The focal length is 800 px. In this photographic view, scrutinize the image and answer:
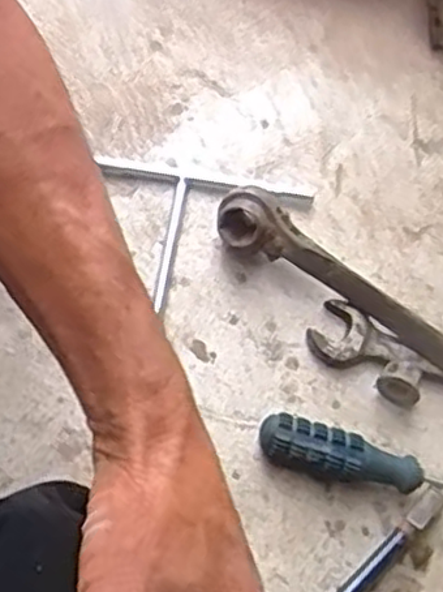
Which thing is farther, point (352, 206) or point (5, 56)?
point (352, 206)

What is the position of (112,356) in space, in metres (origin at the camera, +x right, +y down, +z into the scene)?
(-0.044, 0.024, 0.323)

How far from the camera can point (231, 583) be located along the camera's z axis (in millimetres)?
323

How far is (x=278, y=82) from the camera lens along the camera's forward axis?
62.0 centimetres

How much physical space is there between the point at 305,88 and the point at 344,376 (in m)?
0.233

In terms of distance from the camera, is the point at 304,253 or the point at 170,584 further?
the point at 304,253

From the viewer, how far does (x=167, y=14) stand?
64.6 cm

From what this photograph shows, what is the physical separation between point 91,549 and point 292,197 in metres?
0.322

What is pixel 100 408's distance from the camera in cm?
33.2

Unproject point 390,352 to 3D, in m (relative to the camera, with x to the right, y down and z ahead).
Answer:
(0.108, 0.034, 0.538)

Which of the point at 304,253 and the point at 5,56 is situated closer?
the point at 5,56

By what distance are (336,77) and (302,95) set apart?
3.4 cm

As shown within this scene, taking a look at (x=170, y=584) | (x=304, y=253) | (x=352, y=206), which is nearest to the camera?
(x=170, y=584)

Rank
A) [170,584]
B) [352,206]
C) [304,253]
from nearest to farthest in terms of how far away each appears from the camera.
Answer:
1. [170,584]
2. [304,253]
3. [352,206]

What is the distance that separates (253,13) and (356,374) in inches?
12.29

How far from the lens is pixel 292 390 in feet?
1.727

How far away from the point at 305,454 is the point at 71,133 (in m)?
0.249

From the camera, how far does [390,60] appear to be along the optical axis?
0.641 meters

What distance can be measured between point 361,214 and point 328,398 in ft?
0.450

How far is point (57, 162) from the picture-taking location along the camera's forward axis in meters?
0.326

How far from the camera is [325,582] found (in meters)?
0.493

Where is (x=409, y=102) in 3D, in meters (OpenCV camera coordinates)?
(0.147, -0.152, 0.625)

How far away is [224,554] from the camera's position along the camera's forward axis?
322 millimetres
